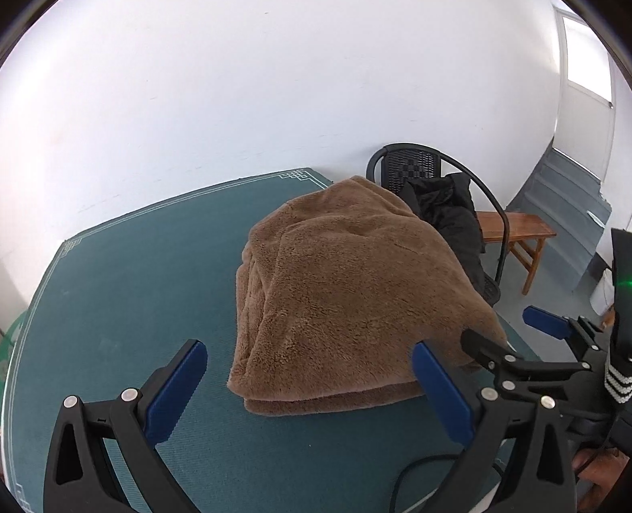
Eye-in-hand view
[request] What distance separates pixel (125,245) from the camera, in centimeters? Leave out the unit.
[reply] 39.5
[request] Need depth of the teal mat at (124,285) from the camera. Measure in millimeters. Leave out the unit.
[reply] 310
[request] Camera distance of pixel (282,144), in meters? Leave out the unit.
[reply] 0.629
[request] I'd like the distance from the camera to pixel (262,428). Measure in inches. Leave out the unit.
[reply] 6.9
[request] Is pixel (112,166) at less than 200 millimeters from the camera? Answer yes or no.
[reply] no
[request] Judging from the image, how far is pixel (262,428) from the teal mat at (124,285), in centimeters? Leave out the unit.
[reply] 31.5
